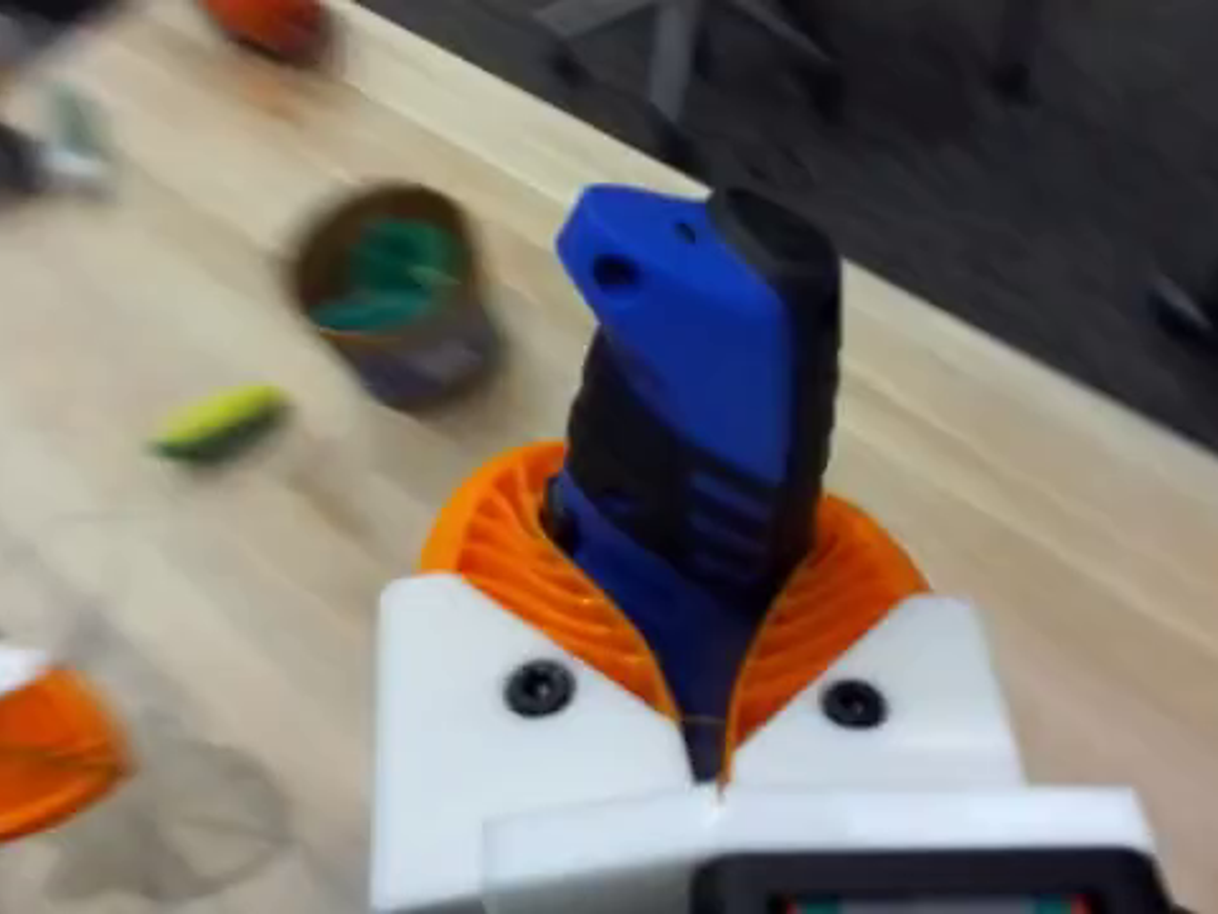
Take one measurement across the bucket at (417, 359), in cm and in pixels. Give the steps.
Actual size ≈ 15.6 cm
Edge pixels: (349, 199), (446, 394)
Size in pixels = √((446 − 349)² + (394 − 199)²) = 218 px
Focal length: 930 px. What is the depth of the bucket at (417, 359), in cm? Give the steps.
Distance = focal length × actual size ÷ size in pixels = 930 × 15.6 ÷ 218 = 66.6 cm
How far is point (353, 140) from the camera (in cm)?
83.0
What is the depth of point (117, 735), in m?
0.411
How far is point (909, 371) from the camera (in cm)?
69.2
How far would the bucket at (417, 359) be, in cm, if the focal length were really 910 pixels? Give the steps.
Distance = focal length × actual size ÷ size in pixels = 910 × 15.6 ÷ 218 = 65.1 cm
